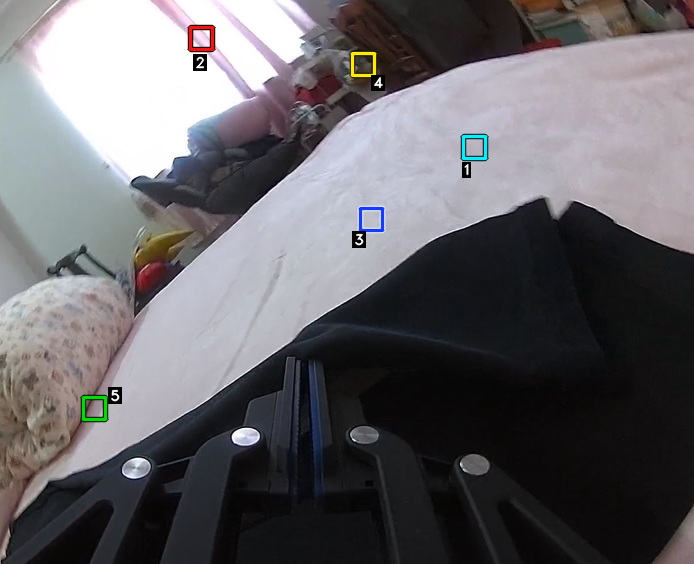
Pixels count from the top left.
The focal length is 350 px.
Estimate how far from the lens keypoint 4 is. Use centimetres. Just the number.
165

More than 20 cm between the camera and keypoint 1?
yep

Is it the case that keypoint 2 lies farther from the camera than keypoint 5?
yep

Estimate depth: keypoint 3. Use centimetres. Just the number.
37

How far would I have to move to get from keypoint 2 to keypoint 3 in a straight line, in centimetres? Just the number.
219

